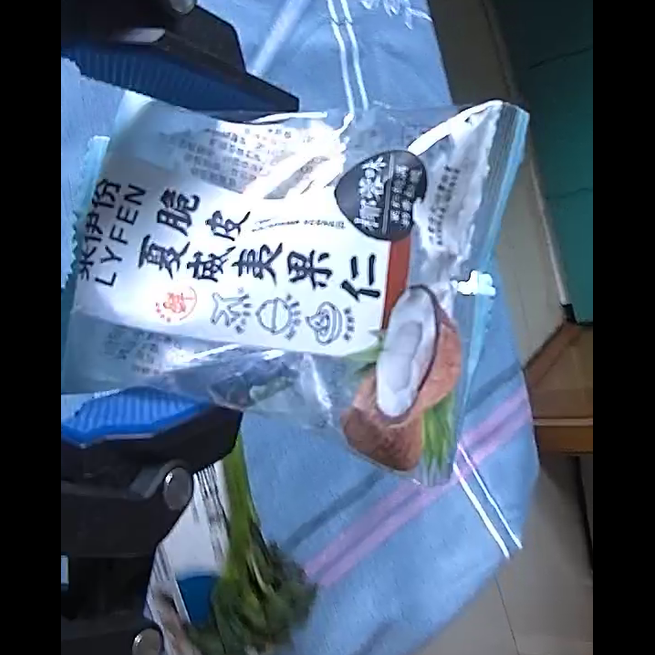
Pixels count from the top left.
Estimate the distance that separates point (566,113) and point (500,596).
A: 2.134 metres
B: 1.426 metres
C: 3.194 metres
B
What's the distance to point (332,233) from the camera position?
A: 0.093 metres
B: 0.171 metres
A
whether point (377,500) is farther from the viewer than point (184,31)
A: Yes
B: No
A
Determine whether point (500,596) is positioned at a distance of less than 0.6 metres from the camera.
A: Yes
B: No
B
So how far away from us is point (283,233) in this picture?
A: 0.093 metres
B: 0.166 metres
A
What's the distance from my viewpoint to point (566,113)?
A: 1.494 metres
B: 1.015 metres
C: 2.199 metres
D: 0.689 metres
A
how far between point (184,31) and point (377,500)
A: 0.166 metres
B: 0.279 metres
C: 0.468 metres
B
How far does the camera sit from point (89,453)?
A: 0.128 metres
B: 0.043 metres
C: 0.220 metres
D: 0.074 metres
D
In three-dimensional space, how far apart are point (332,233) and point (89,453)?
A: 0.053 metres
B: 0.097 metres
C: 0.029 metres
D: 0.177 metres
A
